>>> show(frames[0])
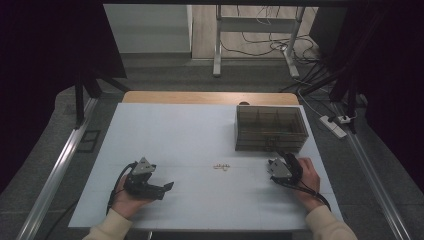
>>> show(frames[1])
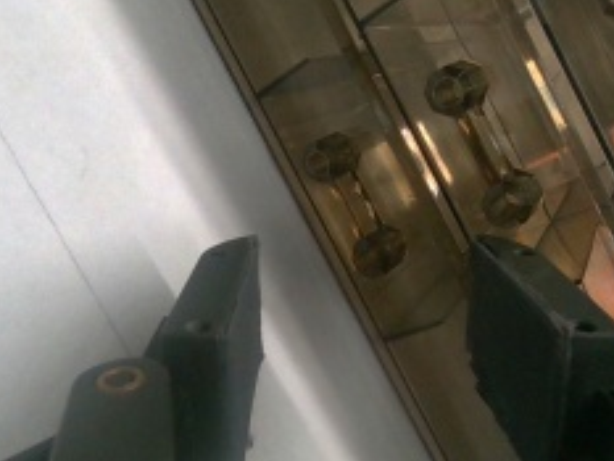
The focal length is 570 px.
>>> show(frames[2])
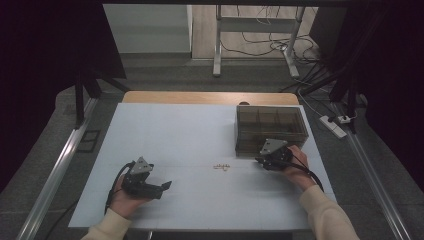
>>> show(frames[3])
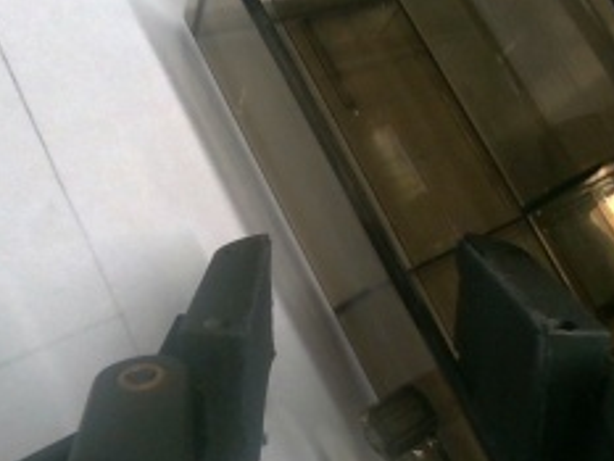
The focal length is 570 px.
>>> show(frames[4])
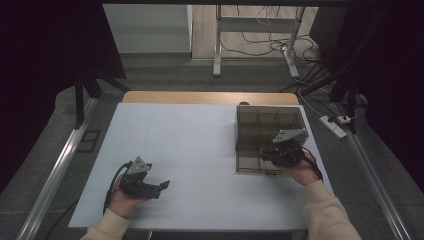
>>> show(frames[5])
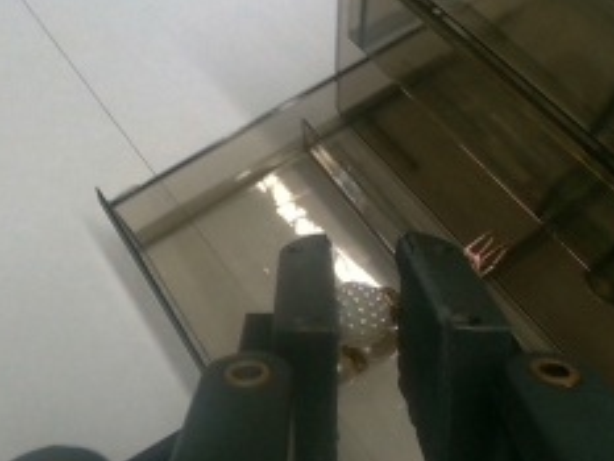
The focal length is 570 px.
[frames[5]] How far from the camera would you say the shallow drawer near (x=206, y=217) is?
around 7.5 inches
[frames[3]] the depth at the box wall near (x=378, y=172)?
around 5.4 inches
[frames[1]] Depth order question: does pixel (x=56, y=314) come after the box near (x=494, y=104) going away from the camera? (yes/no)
no
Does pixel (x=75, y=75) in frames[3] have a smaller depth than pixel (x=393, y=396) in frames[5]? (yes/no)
yes
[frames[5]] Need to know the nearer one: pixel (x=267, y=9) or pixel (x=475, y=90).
pixel (x=475, y=90)
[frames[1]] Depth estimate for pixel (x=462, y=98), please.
around 4.4 inches
